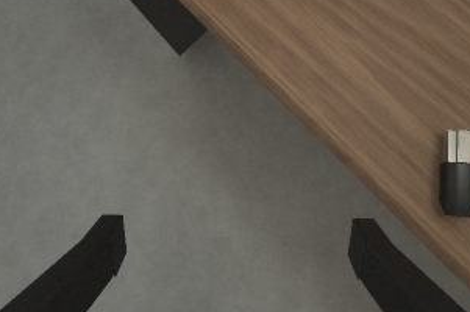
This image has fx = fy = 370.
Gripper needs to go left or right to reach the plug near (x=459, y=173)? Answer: Right, I think.
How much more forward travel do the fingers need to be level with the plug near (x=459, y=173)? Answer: 1.6 cm from the fingertips.
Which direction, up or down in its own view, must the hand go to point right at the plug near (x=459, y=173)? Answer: Camera frame says up.
